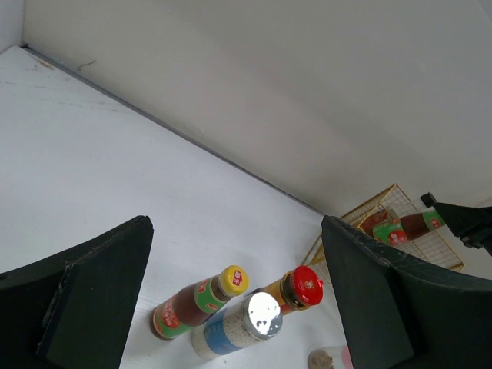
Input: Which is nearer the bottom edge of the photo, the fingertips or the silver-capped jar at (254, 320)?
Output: the silver-capped jar at (254, 320)
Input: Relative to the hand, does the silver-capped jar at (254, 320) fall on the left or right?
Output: right
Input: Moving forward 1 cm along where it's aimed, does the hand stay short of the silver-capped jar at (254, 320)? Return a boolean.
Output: true
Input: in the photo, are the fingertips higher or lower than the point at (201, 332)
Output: higher
